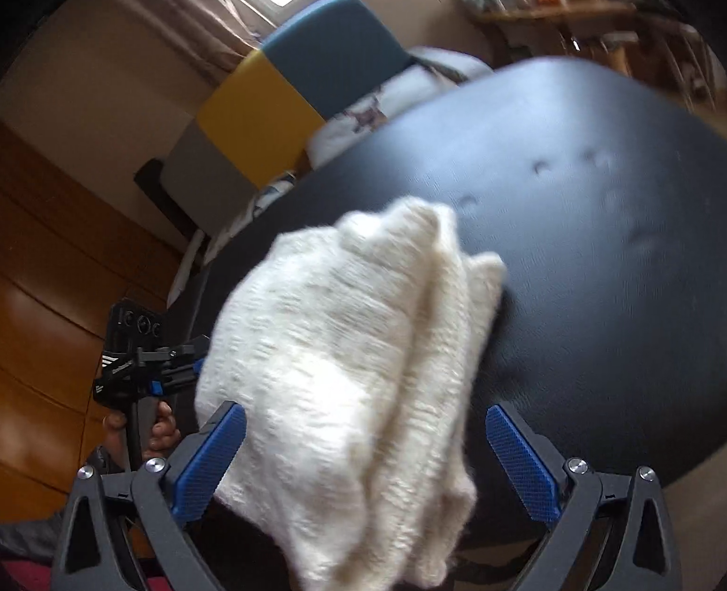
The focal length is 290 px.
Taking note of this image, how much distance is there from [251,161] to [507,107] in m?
0.966

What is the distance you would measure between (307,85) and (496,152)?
845 mm

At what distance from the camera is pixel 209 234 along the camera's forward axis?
121.3 cm

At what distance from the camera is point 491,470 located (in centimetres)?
11.8

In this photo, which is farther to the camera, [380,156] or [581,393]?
[380,156]

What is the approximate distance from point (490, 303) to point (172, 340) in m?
0.672

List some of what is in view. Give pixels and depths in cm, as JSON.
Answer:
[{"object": "deer-print cushion", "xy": [366, 114], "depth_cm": 69.1}]

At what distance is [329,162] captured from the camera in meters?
0.462

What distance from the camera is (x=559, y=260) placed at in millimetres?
150

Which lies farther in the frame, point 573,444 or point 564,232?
point 564,232

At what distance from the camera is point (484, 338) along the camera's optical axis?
0.155 meters

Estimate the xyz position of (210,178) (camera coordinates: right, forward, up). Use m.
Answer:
(-0.630, 1.018, 0.495)

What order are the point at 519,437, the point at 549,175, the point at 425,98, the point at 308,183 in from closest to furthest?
the point at 519,437, the point at 549,175, the point at 308,183, the point at 425,98

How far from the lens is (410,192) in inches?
10.95

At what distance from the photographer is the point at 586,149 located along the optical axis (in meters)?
0.169

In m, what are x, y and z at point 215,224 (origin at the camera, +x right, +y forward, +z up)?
(-0.669, 1.175, 0.333)

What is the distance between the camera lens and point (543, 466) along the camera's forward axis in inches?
2.37

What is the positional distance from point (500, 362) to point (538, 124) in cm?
24.6
